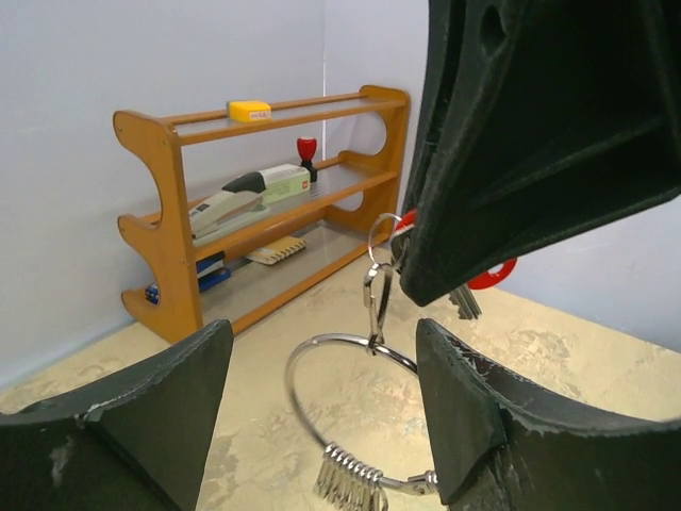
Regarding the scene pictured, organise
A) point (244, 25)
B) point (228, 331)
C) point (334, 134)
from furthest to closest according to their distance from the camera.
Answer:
point (334, 134) → point (244, 25) → point (228, 331)

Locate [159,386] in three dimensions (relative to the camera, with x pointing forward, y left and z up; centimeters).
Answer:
(8.7, 4.0, -2.7)

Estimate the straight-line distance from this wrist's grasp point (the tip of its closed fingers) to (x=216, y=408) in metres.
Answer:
0.044

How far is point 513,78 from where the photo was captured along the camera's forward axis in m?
0.087

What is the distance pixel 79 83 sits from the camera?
497mm

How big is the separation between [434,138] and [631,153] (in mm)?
50

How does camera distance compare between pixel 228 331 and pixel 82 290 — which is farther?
pixel 82 290

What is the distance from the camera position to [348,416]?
1.579 feet

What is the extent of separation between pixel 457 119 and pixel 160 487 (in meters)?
0.105

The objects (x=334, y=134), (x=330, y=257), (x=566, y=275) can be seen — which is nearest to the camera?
(x=566, y=275)

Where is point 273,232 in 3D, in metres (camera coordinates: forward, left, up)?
(0.839, 0.145, 0.054)

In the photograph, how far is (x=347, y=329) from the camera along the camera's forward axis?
2.031ft

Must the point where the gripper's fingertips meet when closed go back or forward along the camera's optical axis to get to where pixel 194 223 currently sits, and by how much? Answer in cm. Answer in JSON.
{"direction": "forward", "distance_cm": 35.0}

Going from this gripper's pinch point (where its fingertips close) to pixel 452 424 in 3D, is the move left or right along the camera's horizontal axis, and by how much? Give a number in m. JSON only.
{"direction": "right", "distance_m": 0.034}

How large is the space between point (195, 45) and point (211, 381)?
0.619m

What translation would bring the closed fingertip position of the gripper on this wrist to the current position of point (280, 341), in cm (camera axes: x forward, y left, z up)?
(44.4, 8.6, -9.2)

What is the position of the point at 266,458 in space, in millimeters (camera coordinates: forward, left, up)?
(431, 83, -209)

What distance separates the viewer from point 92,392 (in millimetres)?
82

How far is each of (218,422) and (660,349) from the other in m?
0.620

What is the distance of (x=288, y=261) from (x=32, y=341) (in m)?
0.410

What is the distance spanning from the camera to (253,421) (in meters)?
0.471

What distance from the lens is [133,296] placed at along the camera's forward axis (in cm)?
61.1

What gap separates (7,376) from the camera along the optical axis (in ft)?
1.735

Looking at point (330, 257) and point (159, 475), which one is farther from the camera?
point (330, 257)

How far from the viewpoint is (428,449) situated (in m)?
0.446

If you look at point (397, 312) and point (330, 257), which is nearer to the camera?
point (397, 312)

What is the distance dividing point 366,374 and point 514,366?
0.203 meters
